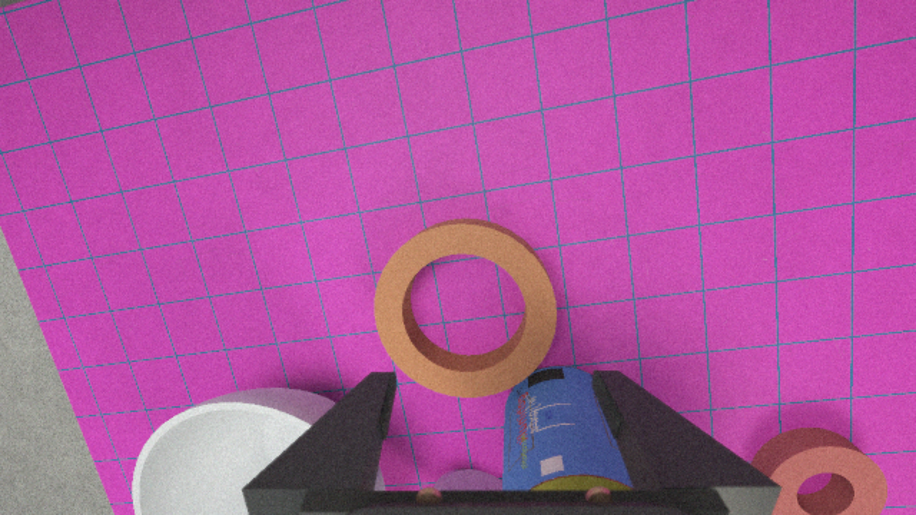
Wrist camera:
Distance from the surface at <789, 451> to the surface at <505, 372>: 18cm
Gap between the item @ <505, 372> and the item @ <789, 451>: 16cm
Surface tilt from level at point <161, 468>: 74°
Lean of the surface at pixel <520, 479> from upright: 0°
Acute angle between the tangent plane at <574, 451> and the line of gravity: 0°
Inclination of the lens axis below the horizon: 75°
